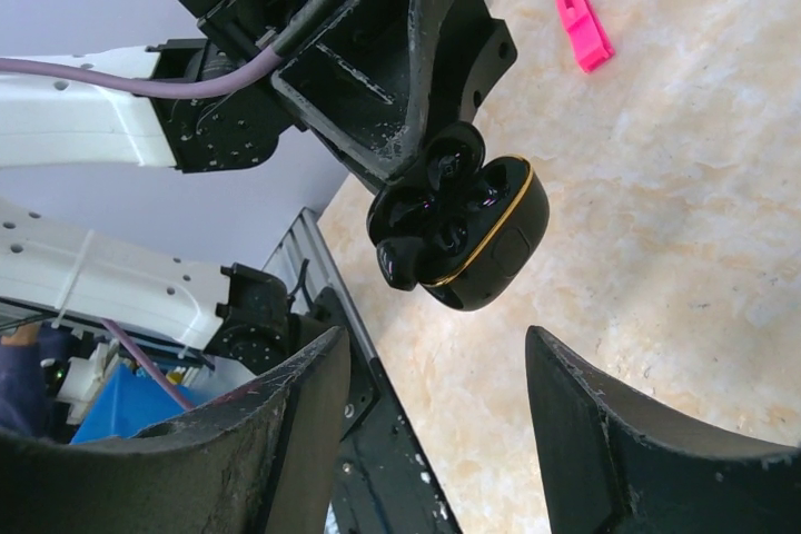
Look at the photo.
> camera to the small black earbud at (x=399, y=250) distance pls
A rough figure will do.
around 15 centimeters
